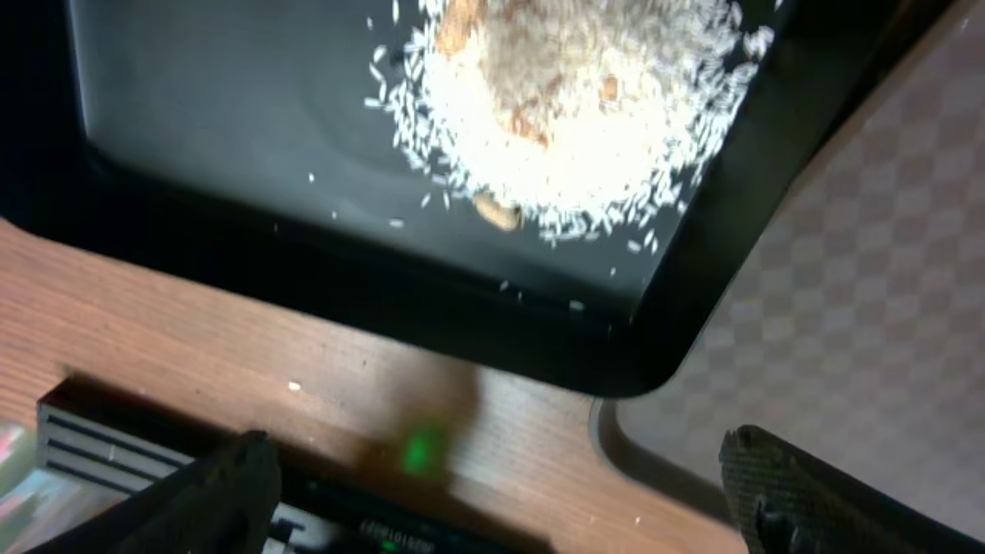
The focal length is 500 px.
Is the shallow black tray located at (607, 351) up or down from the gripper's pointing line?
down
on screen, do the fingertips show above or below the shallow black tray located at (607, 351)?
below
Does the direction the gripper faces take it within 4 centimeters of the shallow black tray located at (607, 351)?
no
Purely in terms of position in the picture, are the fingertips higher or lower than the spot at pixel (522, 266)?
lower
